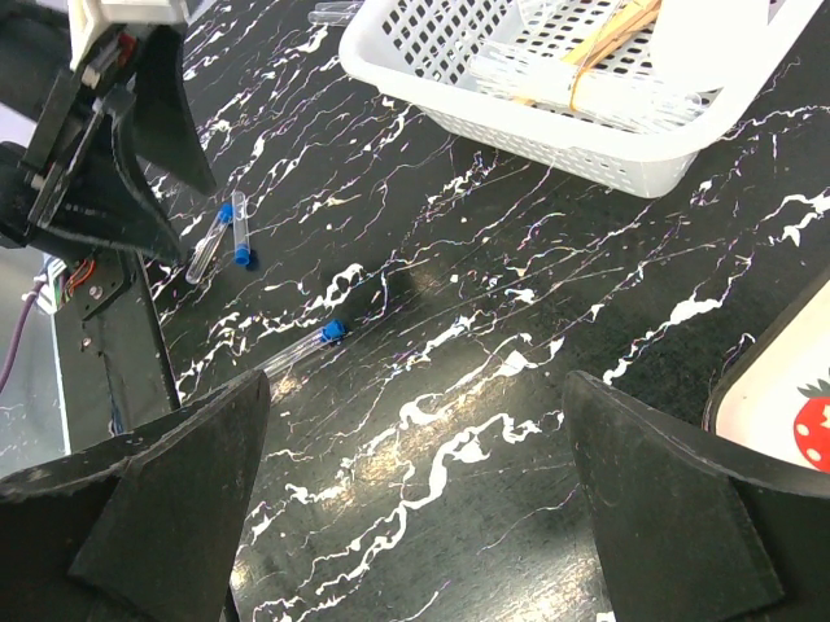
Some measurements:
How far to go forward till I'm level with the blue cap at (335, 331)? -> 16.1 centimeters.
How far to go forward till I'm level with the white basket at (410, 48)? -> 31.7 centimeters.
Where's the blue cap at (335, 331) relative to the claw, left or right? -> Left.
